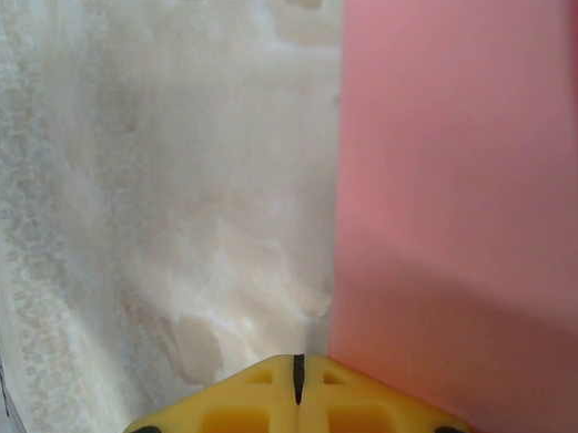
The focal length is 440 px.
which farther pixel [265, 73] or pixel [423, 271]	pixel [265, 73]
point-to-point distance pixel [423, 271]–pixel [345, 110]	3.1 cm
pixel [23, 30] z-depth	22.9 cm
